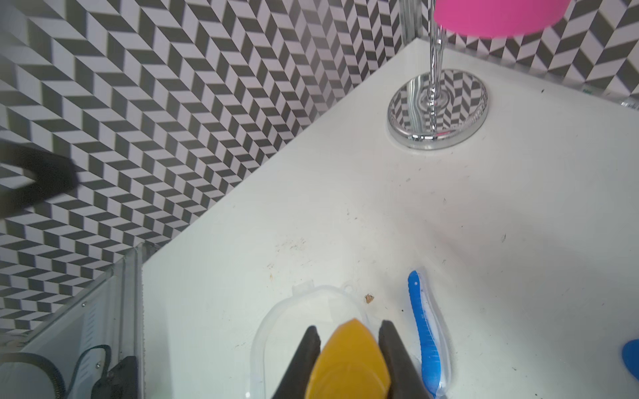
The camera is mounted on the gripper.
[request] Is the tool tip left of the blue toothbrush at (427,332)? Reply YES or NO.
[reply] YES
[request] remaining end effector advance to the blue toothbrush at (427,332)?
[reply] approximately 88 mm
